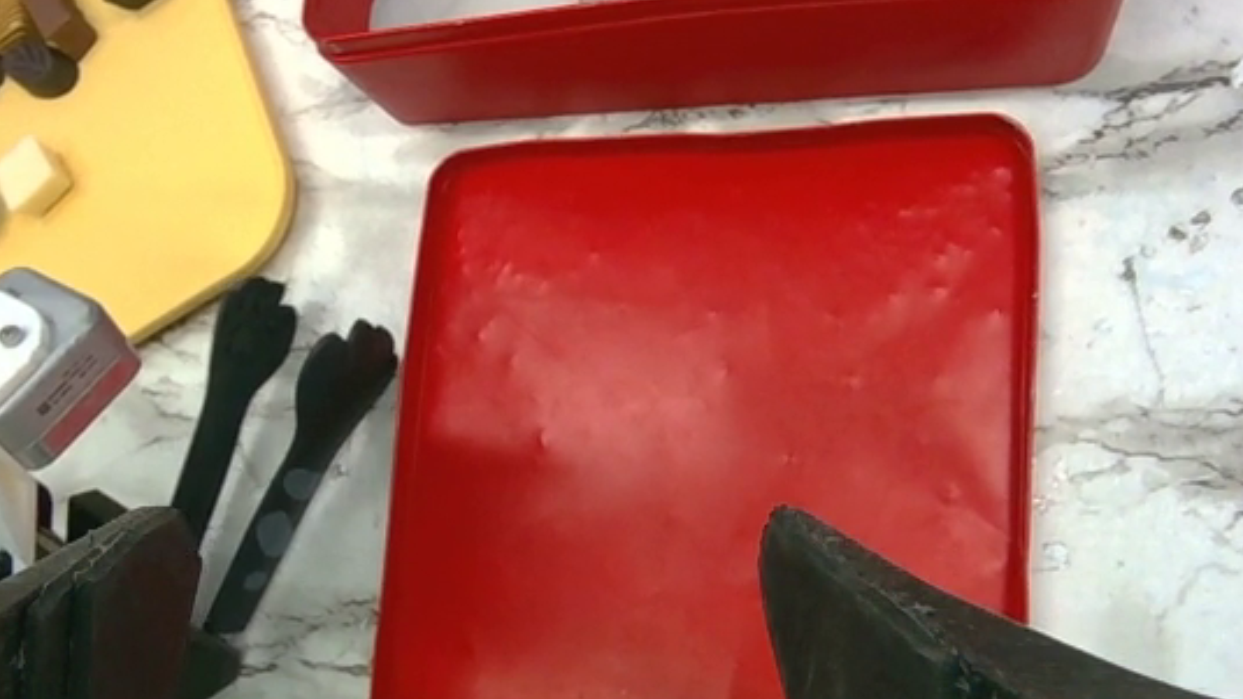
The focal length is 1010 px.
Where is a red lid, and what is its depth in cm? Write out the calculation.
Location: (723, 335)
Endpoints: (395, 484), (1026, 548)
Size in the image = √((1026 − 395)² + (548 − 484)²) = 634 px
Real size ≈ 20.3 cm
Depth = focal length × real size ÷ size in the image = 1010 × 20.3 ÷ 634 = 32.3 cm
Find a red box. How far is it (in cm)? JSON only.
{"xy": [976, 26], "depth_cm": 27.9}
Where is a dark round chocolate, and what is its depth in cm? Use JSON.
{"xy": [40, 68], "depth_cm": 45.0}
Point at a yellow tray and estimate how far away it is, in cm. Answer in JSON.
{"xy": [170, 219], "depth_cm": 42.6}
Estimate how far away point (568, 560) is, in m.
0.34
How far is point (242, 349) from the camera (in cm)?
37.4
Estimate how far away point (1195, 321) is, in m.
0.28
